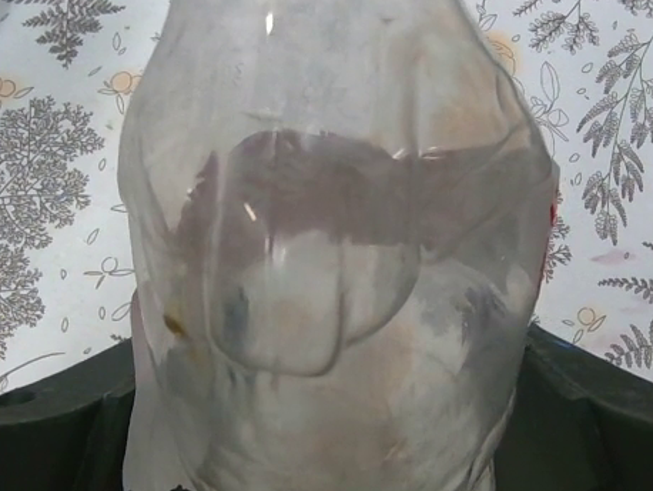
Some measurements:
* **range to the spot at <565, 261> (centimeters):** 23.6
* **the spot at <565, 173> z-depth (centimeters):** 24.5
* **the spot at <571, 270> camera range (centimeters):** 23.5
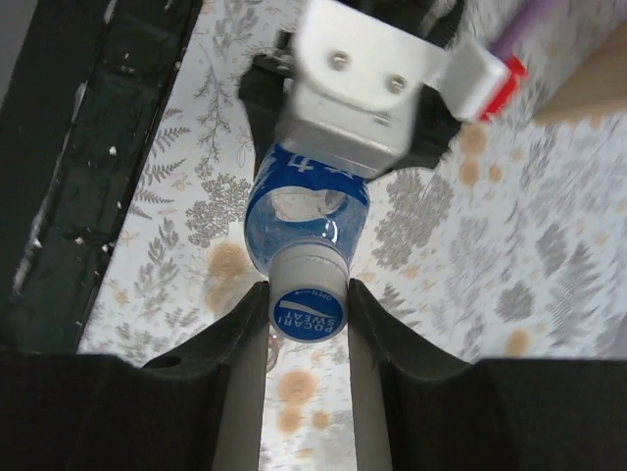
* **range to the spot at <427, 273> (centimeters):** 47.8
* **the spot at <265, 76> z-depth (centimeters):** 18.5
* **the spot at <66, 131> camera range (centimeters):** 35.5
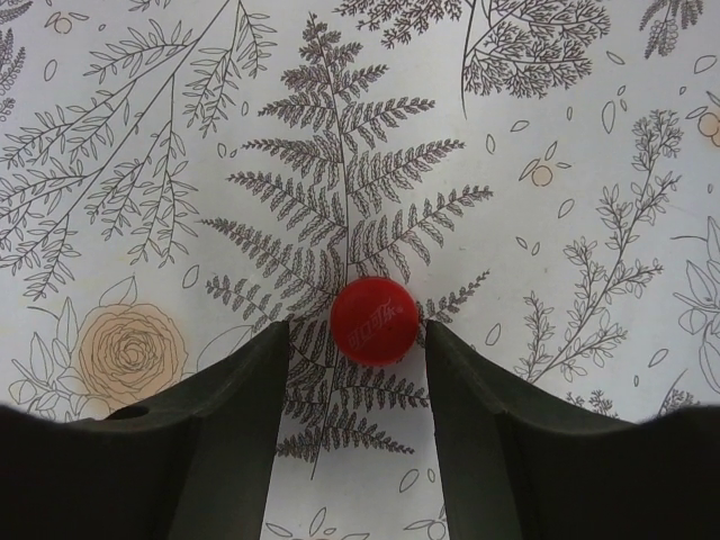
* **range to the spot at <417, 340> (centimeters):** 15.6
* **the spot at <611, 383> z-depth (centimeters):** 15.6
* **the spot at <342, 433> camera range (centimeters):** 15.6
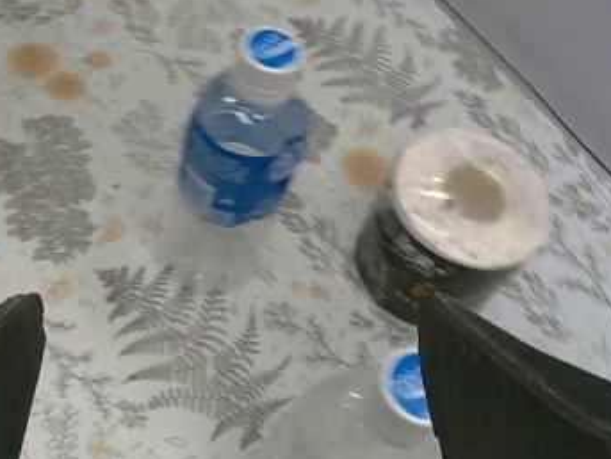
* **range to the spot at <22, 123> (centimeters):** 52.3
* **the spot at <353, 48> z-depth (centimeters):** 62.9
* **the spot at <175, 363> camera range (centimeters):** 45.3
